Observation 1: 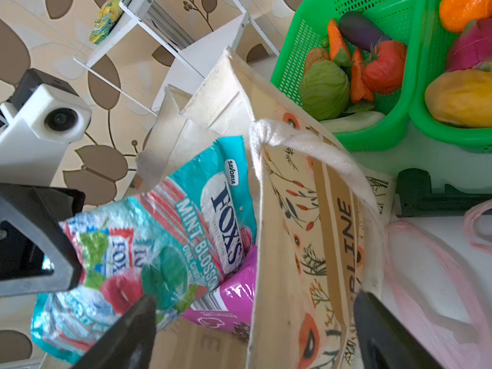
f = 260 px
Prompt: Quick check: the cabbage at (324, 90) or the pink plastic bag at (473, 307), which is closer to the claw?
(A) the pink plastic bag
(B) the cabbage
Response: (A) the pink plastic bag

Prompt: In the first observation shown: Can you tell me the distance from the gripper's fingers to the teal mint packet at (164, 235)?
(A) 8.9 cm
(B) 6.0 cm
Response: (A) 8.9 cm

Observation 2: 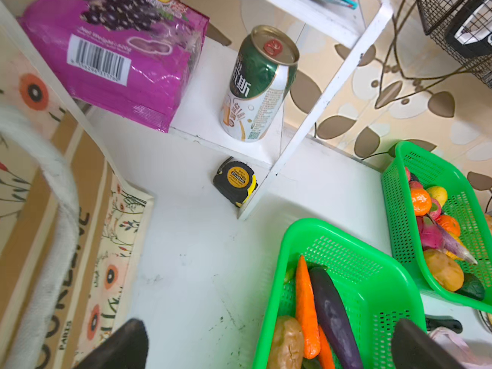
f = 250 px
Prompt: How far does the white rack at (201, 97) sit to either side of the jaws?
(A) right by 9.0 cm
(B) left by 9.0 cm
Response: (B) left by 9.0 cm

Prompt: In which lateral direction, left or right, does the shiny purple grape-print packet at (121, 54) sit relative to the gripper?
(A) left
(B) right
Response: (A) left

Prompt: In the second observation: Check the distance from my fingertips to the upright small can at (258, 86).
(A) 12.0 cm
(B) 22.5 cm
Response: (B) 22.5 cm

